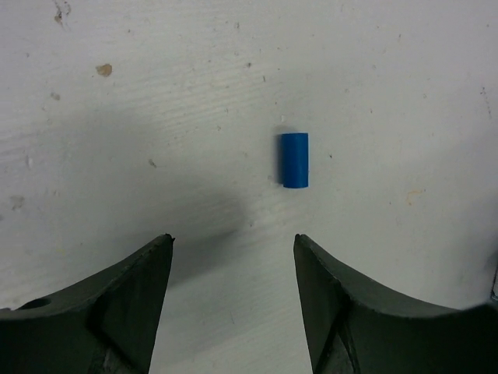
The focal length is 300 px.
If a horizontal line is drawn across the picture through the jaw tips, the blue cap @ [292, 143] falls above it.
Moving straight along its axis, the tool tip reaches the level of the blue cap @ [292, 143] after 4.9 centimeters.
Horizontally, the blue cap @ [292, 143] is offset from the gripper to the right.
